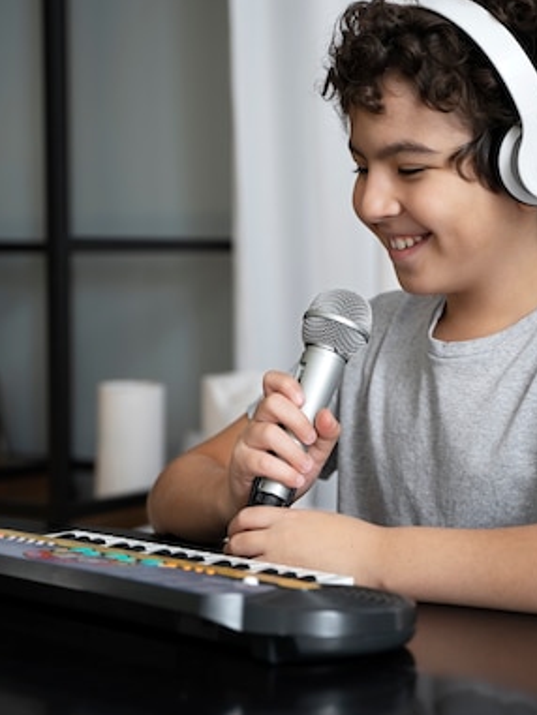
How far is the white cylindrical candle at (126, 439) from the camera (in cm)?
277.3
